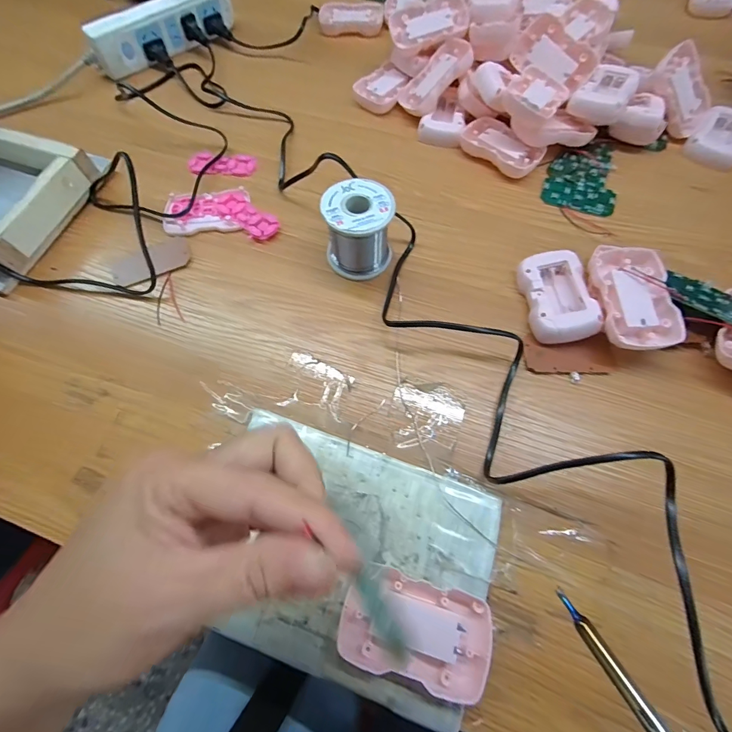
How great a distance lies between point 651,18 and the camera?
1.865 ft

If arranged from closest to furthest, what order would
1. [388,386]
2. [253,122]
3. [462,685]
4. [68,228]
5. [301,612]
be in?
[462,685] → [301,612] → [388,386] → [68,228] → [253,122]

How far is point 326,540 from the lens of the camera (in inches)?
4.90

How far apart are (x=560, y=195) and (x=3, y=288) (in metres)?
0.561

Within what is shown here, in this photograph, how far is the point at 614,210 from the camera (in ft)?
1.293

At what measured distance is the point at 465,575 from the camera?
0.263 m

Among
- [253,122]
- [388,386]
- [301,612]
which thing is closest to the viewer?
[301,612]

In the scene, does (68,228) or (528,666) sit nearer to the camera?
(528,666)

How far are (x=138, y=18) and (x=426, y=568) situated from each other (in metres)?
0.695

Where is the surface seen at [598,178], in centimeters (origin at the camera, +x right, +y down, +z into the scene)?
(25.0, -20.1, 41.0)

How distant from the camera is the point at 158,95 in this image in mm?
474

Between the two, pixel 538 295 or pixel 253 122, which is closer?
pixel 538 295

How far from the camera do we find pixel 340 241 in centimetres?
34.7

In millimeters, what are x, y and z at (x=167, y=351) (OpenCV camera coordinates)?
(-173, -13, 337)

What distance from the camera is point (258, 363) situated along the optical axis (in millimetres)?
334

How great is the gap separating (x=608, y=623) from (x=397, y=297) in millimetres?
286

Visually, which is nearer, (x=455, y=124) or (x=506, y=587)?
(x=506, y=587)

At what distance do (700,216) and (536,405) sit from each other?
11.03 inches

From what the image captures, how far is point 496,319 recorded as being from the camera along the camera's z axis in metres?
0.349

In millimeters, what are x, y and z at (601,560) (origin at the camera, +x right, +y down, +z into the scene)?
(164, 135, 271)

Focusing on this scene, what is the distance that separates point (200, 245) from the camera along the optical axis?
38.8 cm

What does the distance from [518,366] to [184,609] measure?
28.7 cm

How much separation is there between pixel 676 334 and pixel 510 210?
192mm
